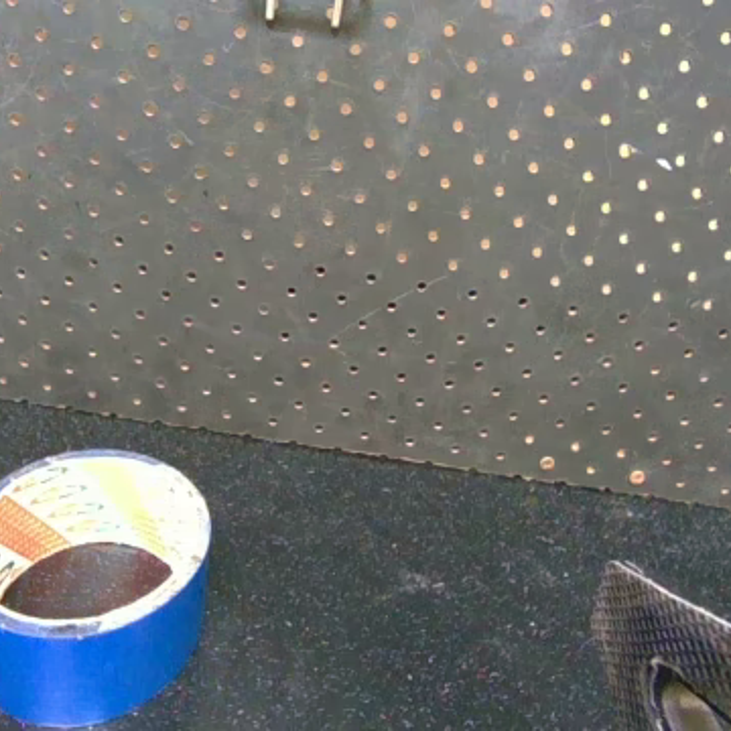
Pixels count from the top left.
The end effector reaches the tape roll with its fingertips after moving 7.0 centimetres to the left, 11.0 centimetres down and 6.7 centimetres forward.
